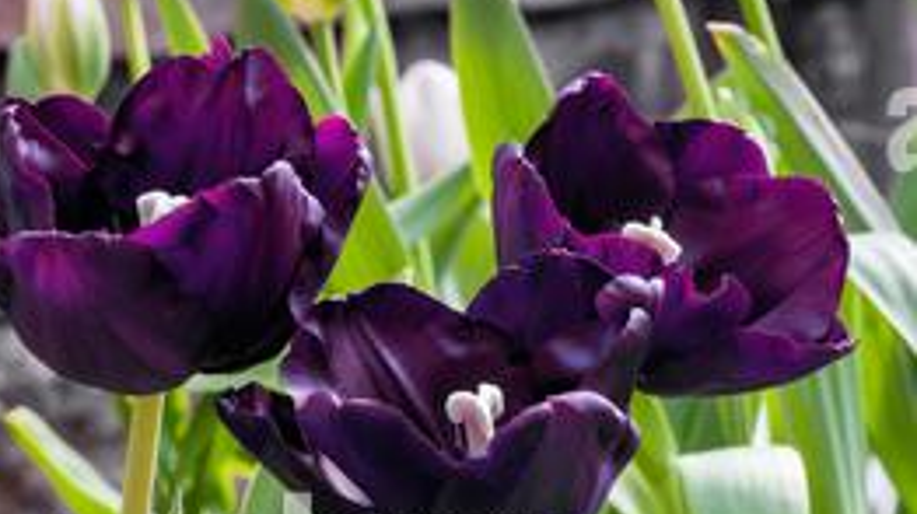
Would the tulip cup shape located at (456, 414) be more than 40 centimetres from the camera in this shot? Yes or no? Yes
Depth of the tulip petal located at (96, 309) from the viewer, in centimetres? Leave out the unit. 78.0
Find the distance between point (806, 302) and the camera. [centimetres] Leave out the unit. 81.0
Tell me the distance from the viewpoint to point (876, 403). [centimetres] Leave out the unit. 111.1
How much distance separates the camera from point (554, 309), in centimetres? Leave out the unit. 76.7
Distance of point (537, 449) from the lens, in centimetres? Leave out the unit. 74.6
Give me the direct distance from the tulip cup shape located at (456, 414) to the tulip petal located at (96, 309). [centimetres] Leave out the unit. 7.7
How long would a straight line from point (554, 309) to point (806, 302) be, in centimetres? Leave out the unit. 6.8
